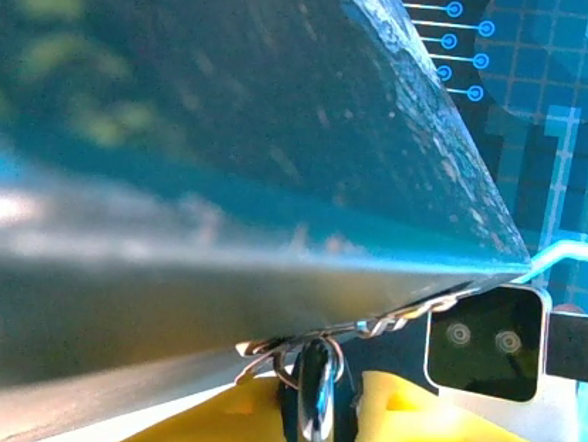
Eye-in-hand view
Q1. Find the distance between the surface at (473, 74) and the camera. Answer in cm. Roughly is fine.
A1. Looks like 62 cm.

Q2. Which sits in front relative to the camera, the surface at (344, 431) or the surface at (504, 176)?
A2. The surface at (344, 431) is closer.

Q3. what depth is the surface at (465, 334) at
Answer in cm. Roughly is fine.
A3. The camera is 21 cm from the surface at (465, 334).

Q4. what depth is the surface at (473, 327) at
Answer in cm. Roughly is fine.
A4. Close to 21 cm.

